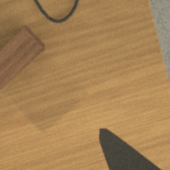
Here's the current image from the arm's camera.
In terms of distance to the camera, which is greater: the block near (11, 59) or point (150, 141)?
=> Point (150, 141)
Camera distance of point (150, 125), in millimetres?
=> About 365 millimetres
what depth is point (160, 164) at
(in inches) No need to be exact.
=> About 15 inches
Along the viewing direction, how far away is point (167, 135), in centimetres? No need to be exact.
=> About 37 centimetres
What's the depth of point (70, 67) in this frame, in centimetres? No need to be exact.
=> About 32 centimetres
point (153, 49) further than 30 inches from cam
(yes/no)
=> No
